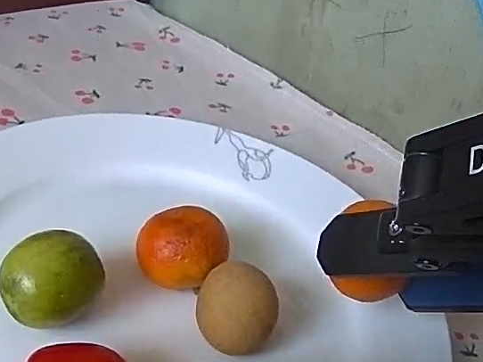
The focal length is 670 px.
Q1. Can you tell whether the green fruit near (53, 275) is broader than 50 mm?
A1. No

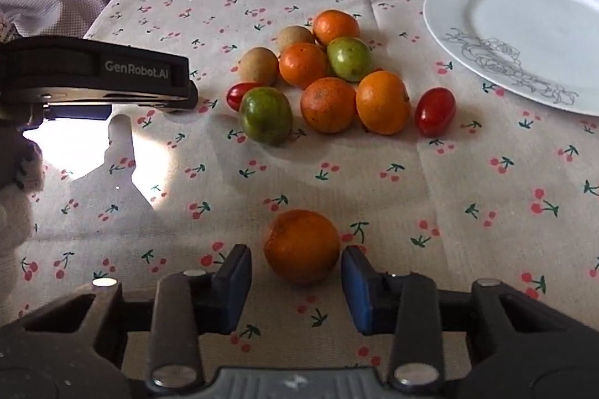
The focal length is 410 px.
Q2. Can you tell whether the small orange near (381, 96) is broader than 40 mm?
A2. No

